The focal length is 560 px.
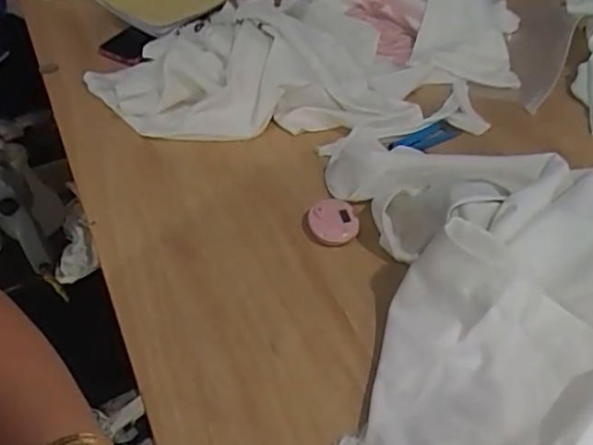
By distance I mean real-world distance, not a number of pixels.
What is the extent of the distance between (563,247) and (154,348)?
1.169ft

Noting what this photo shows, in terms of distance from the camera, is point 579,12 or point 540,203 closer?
point 540,203

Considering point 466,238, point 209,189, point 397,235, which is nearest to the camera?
point 466,238

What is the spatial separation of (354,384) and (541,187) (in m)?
0.244

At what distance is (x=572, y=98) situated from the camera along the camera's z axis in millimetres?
711

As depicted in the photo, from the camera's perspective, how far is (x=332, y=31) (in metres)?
0.801

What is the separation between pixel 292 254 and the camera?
1.860 feet

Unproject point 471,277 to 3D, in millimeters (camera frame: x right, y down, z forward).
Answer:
(140, 44, 441)

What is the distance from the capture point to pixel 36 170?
1.127 meters

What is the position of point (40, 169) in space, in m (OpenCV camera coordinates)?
(-0.499, -0.104, 1.131)

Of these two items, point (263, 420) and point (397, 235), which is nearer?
point (263, 420)

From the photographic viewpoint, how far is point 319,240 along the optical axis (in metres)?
0.563

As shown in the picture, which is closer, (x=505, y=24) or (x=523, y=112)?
(x=523, y=112)

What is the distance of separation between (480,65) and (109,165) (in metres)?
0.508

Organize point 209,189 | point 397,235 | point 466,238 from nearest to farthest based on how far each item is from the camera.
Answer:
point 466,238
point 397,235
point 209,189

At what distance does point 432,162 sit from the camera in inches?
22.23

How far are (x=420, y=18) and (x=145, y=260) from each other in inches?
20.89

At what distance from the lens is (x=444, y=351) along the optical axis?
0.439 m

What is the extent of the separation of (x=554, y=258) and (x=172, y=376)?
33.1 centimetres

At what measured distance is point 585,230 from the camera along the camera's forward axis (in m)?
0.466

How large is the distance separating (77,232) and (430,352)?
81.0 centimetres

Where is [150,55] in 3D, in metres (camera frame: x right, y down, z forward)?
(-0.207, -0.237, 0.814)

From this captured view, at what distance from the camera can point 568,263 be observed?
0.452 metres
